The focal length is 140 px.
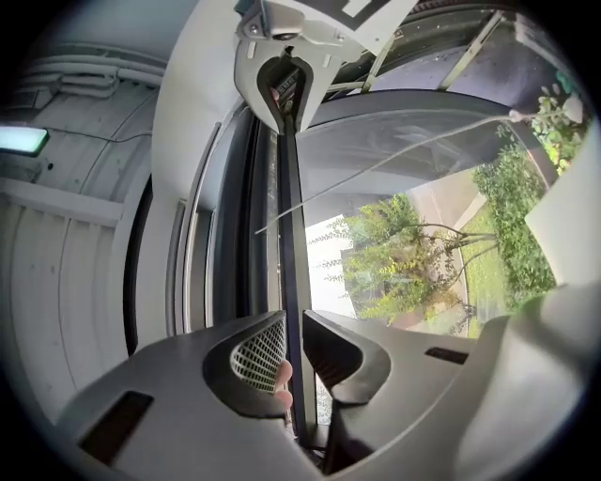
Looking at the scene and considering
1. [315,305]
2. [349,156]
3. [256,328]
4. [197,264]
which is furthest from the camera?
[197,264]

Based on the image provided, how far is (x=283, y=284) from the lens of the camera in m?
0.186

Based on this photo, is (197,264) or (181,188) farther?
(197,264)

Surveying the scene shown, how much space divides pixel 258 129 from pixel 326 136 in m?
0.158

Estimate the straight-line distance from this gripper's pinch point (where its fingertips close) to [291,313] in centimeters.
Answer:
8.0

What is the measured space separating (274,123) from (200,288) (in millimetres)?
820

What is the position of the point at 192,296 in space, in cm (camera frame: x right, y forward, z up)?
(-55.4, 61.0, -29.2)

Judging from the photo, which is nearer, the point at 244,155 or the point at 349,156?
the point at 244,155

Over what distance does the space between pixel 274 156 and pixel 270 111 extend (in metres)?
0.124

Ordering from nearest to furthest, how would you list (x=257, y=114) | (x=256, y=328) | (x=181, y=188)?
(x=256, y=328) → (x=257, y=114) → (x=181, y=188)

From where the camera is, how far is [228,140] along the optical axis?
355 mm

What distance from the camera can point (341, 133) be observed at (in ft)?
0.939

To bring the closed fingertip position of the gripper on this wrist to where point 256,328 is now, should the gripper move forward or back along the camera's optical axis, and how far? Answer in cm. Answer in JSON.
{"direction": "back", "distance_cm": 3.3}

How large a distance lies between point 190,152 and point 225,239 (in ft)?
1.653

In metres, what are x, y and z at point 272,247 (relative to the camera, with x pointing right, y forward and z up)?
(-0.036, 0.189, -0.010)

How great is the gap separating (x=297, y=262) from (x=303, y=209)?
10.0 centimetres

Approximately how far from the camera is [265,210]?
0.194m

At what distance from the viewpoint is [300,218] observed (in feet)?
0.767

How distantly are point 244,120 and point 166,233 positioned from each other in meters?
0.705

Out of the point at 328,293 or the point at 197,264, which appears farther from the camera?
the point at 197,264

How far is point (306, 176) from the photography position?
0.887 ft

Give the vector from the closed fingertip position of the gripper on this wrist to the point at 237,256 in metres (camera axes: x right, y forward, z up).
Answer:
(-0.083, 0.051, 0.035)

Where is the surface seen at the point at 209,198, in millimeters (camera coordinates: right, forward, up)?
(-458, 641, 212)

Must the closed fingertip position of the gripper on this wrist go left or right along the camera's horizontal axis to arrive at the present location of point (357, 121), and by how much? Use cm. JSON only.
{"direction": "right", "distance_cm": 13.5}

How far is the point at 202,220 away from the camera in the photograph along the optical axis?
73.9 cm

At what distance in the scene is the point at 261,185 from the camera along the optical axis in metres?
0.202

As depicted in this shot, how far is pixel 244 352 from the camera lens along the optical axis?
0.198 feet
